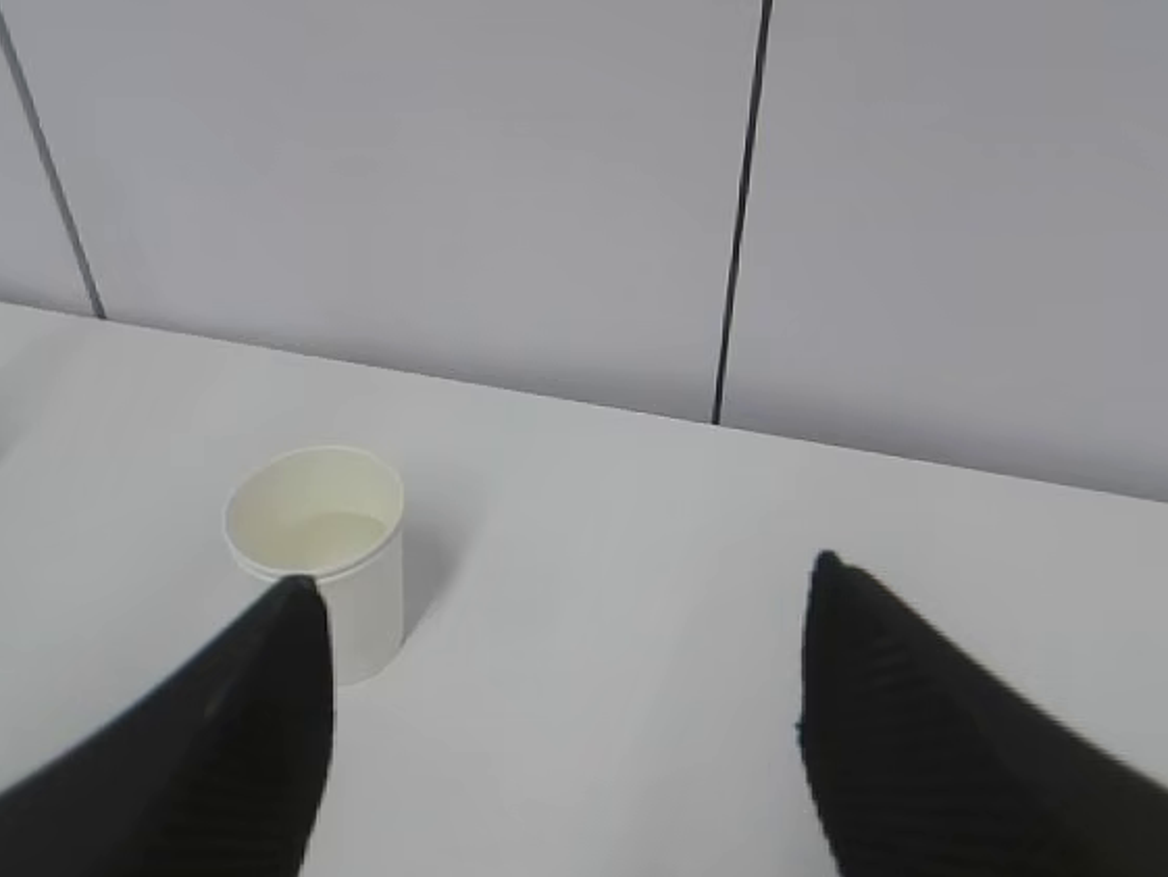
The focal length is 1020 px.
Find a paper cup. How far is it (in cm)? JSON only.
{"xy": [317, 515], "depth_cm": 46.3}
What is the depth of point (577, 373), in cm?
60.6
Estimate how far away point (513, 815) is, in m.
0.409
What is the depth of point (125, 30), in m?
0.532
